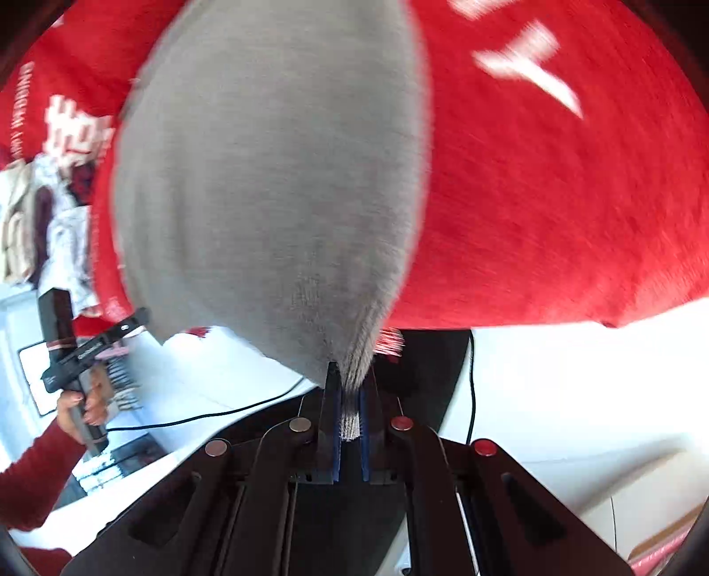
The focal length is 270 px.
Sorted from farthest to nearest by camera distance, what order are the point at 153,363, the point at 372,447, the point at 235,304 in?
the point at 153,363 > the point at 235,304 > the point at 372,447

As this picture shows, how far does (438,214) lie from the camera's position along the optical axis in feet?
0.342

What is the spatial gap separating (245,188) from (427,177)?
81 mm

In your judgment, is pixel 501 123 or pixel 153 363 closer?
pixel 501 123

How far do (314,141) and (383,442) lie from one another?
0.109 meters

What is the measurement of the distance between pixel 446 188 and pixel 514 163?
0.033 m

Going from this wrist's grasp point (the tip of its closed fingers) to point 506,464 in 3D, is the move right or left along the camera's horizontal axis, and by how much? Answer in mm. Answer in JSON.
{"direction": "right", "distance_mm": 40}

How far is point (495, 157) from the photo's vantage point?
0.089 meters

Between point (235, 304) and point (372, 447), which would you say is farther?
point (235, 304)

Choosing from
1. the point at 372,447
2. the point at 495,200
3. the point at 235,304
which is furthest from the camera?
the point at 235,304

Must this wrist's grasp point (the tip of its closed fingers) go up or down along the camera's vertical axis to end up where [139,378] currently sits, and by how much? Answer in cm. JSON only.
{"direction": "down", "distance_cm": 81.2}

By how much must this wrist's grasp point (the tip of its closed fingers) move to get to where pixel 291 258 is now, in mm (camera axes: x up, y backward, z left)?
(56, 9, 28)

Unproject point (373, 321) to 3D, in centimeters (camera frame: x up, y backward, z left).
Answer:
(-0.9, -11.1, -0.9)

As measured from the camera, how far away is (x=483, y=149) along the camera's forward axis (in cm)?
8.9

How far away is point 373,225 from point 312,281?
0.122 feet

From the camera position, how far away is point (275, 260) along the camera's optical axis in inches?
4.90

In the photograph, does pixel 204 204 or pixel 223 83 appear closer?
pixel 223 83

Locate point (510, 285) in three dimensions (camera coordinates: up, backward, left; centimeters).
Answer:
(0.7, -11.4, -7.6)

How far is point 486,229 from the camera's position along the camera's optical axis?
0.104 m

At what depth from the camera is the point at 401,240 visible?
10.5 centimetres

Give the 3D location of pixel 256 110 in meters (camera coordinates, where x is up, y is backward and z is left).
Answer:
(0.084, -0.095, 0.042)

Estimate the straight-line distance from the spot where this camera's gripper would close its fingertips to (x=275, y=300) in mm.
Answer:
54

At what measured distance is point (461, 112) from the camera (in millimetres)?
85

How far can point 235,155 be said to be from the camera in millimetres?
108

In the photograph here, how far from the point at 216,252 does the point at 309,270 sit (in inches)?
2.44

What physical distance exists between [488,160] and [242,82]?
116 millimetres

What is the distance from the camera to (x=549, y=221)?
9.3 cm
